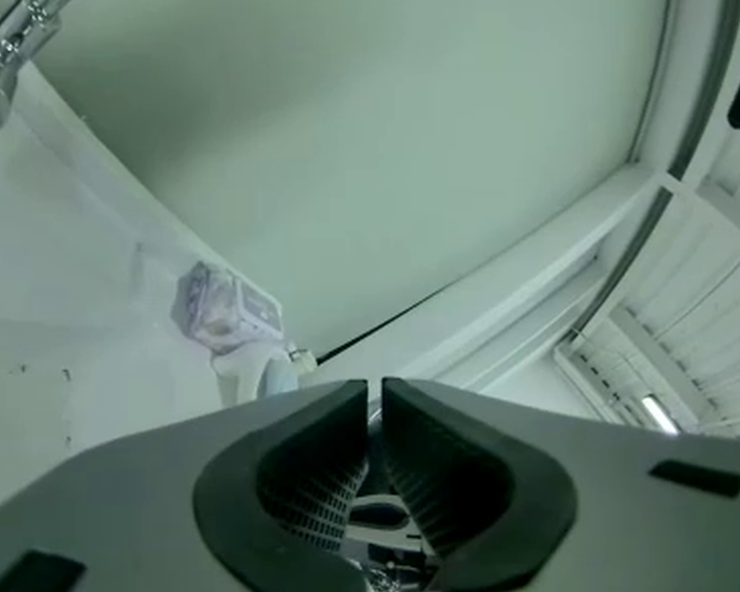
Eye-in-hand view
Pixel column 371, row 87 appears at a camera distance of 48.8cm.
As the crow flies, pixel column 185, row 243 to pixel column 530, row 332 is 229.8cm.
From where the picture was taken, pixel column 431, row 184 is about 77.2cm away.
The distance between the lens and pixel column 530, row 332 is 212.5cm.
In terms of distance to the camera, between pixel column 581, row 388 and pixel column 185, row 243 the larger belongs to pixel column 581, row 388.
